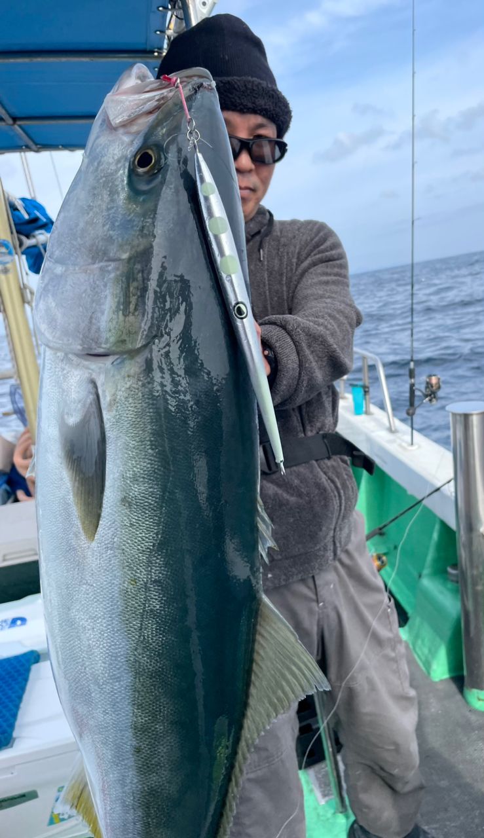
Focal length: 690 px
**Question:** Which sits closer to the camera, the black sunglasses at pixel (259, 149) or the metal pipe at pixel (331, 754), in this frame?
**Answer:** The black sunglasses

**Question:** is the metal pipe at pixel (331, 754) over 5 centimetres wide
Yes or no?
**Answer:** No

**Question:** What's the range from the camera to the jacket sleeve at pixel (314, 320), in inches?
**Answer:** About 38 inches

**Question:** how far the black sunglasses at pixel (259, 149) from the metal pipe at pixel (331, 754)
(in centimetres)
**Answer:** About 116 centimetres

